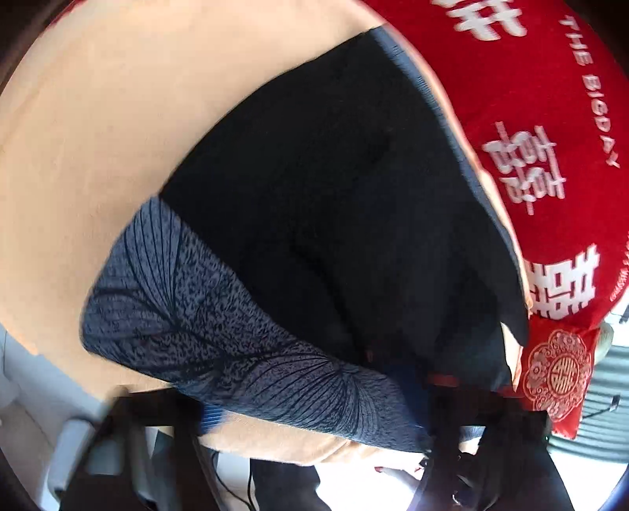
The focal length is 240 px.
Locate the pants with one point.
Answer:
[334, 219]

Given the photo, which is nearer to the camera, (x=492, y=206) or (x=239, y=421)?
(x=239, y=421)

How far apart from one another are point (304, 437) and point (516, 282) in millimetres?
509

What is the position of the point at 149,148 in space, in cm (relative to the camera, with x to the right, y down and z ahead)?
(-7.2, -5.1, 7.7)

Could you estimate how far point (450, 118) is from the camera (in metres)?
0.27

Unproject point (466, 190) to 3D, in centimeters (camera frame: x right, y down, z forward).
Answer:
(19.0, -9.8, 25.3)

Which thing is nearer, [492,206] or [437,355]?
[437,355]

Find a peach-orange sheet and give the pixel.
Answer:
(98, 118)

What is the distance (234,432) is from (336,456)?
0.13 meters

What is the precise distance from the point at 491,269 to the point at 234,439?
0.35 m

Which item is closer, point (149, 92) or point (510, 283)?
point (149, 92)

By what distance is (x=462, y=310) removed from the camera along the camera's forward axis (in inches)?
8.13

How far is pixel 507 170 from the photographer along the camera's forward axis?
12.08 inches

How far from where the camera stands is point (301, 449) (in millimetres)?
150

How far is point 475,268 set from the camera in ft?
0.78

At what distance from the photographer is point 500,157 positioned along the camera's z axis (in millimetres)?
303

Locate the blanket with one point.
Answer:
(550, 118)

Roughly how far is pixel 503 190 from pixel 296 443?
500 millimetres

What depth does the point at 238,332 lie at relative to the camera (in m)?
0.09

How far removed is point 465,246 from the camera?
0.23 metres
